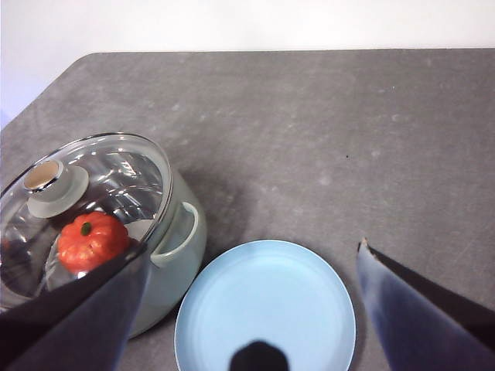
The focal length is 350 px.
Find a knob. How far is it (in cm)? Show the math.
Location: (56, 188)
Endpoints: (45, 161), (66, 210)
Size in the image = √((66 - 45)² + (210 - 161)²) = 53 px
Physical size ≈ 5.6 cm
Distance from the camera = focal length × physical size / size in the image = 350 × 5.6 / 53 = 37.0 cm
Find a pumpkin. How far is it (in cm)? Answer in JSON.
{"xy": [93, 239], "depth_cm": 40.1}
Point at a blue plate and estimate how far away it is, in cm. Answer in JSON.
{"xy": [263, 301], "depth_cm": 41.6}
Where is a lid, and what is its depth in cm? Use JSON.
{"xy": [116, 166], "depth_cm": 46.9}
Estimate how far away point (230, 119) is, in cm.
65.0
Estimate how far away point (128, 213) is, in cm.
51.1
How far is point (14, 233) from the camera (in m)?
0.426
